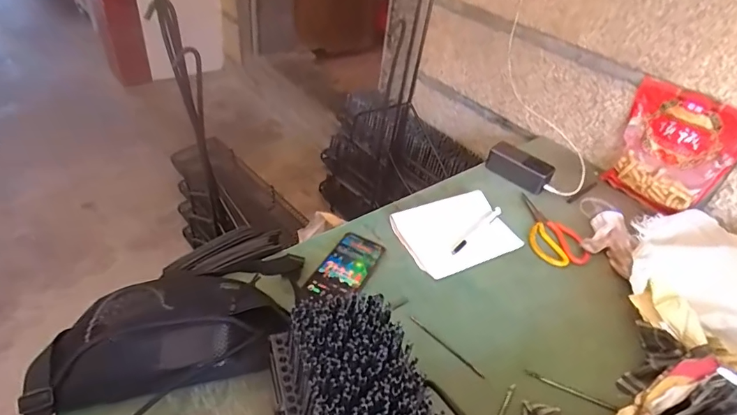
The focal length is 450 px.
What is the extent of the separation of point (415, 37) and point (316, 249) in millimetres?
755

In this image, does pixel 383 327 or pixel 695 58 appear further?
pixel 695 58

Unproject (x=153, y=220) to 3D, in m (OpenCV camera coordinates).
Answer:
(-0.735, 0.044, 1.549)

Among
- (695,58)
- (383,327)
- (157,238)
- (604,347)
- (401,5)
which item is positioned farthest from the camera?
(157,238)

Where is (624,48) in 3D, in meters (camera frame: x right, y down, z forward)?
(0.531, -0.329, 0.939)

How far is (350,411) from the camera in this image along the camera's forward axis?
383 mm

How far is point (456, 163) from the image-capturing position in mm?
1248

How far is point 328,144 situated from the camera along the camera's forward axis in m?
1.633

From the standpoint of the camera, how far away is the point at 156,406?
1.689ft

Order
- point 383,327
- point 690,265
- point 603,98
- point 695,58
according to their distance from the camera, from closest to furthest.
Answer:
point 383,327 → point 690,265 → point 695,58 → point 603,98

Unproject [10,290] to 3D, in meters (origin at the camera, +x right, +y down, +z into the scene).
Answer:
(-1.081, 0.252, 1.371)

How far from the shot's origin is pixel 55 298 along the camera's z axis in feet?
4.634

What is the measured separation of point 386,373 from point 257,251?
1.140 feet

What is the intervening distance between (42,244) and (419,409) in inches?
69.24

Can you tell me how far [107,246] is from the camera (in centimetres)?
161.4

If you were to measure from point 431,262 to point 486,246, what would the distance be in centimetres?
11.0

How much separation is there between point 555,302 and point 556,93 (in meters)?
0.585

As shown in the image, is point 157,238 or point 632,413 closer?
point 632,413

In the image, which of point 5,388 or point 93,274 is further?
point 93,274

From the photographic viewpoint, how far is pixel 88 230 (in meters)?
1.639

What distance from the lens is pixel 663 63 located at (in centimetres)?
89.5

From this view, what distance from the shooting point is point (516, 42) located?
1.083 metres

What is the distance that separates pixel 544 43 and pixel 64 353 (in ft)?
3.555
